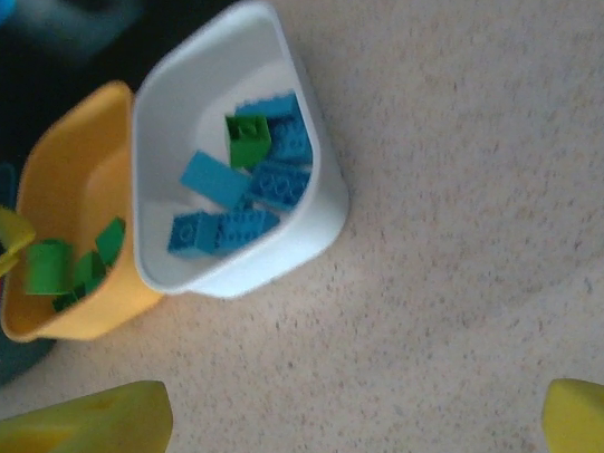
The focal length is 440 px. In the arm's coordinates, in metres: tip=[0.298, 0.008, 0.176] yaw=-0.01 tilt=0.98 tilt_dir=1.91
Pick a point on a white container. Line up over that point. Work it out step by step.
White container: at (239, 59)
Going straight down, the gripper lands at: (500, 426)
Gap right in the picture ~ -0.184 m
Gap up in the picture ~ 0.320 m
Picture right, in the arm's axes = (cos(yaw), sin(yaw)) = (cos(-0.01), sin(-0.01)) = (1.000, -0.010)
Picture up, in the arm's axes = (-sin(yaw), cos(yaw)) = (0.010, 1.000)
Move = gap right * picture right + gap up * picture up = -0.184 * (1.000, -0.010) + 0.320 * (0.010, 1.000) = (-0.181, 0.322) m
Target = tip + move = (0.298, 0.008) + (-0.181, 0.322) = (0.117, 0.330) m
Distance to move = sqrt((-0.181)**2 + 0.322**2) = 0.369 m
Lined up before the move (within 0.02 m)? 0.369 >= 0.02, so no
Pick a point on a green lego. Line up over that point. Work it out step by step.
Green lego: at (249, 134)
Going straight down, the gripper lands at: (500, 426)
Gap right in the picture ~ -0.157 m
Gap up in the picture ~ 0.219 m
Picture right, in the arm's axes = (cos(yaw), sin(yaw)) = (cos(-0.01), sin(-0.01)) = (1.000, -0.010)
Picture up, in the arm's axes = (-sin(yaw), cos(yaw)) = (0.010, 1.000)
Move = gap right * picture right + gap up * picture up = -0.157 * (1.000, -0.010) + 0.219 * (0.010, 1.000) = (-0.155, 0.221) m
Target = tip + move = (0.298, 0.008) + (-0.155, 0.221) = (0.143, 0.229) m
Distance to move = sqrt((-0.155)**2 + 0.221**2) = 0.270 m
Lined up before the move (within 0.02 m)? 0.270 >= 0.02, so no
